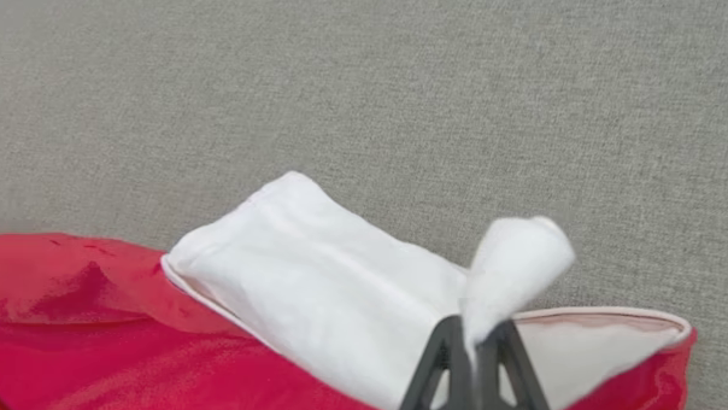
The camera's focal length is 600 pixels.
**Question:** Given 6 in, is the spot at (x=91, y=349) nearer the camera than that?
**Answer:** No.

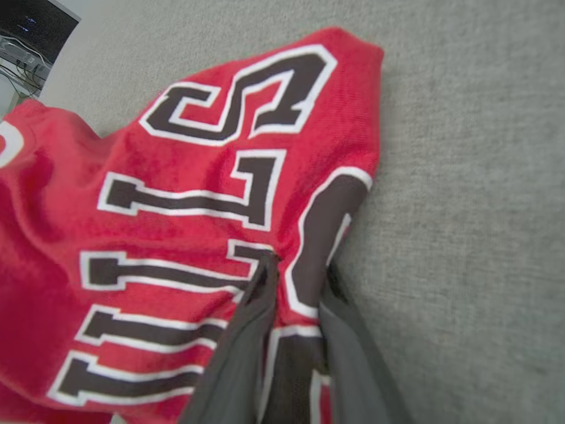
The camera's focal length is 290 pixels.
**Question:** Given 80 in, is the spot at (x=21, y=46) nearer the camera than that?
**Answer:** Yes.

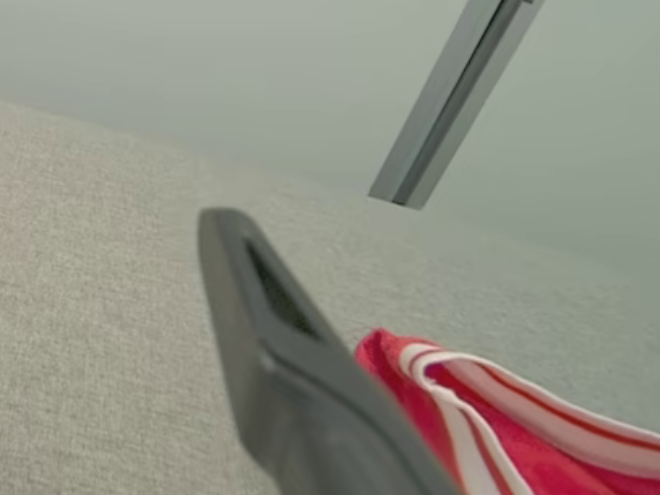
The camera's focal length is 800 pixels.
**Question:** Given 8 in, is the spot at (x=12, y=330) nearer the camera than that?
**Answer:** No.

